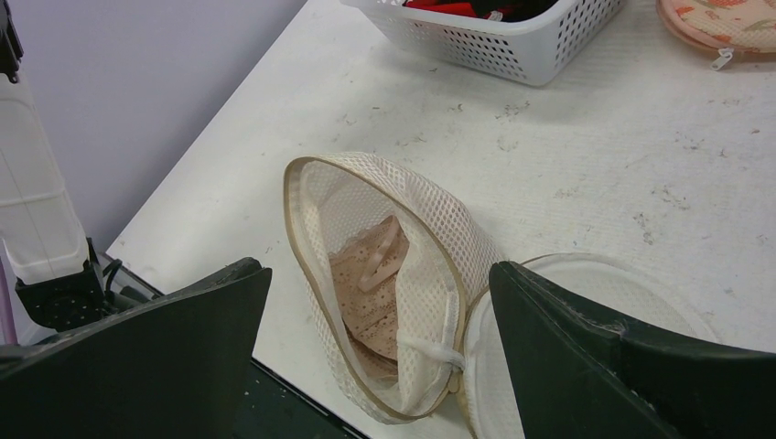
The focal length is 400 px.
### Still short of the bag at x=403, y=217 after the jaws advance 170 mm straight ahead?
no

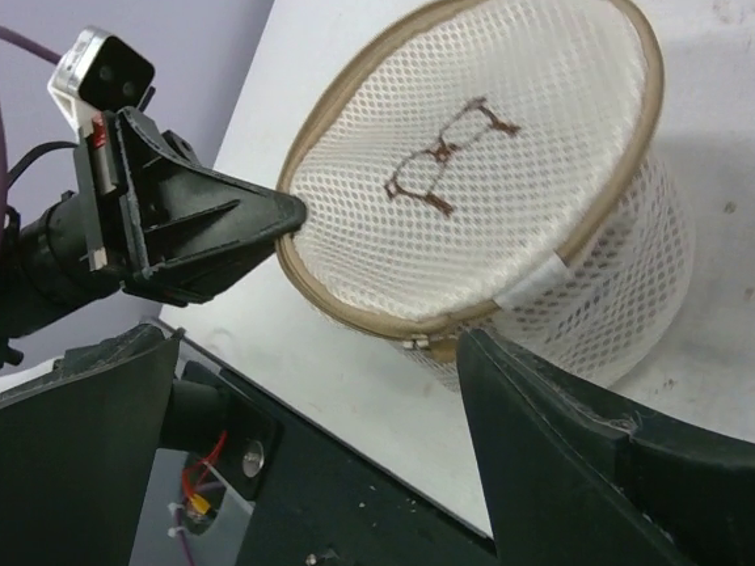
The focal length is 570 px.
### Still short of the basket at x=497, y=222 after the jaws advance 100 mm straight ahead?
no

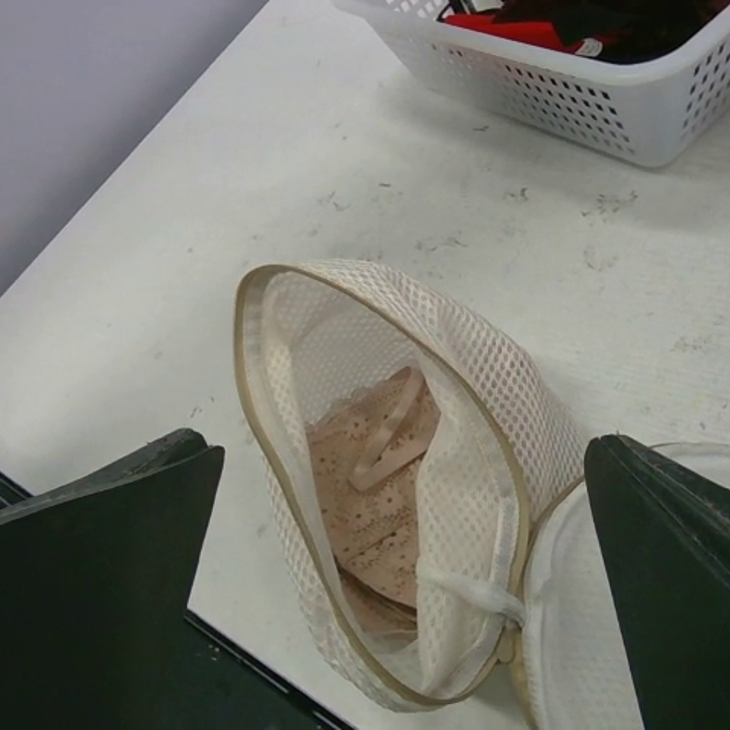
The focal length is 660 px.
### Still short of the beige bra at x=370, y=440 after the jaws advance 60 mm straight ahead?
yes

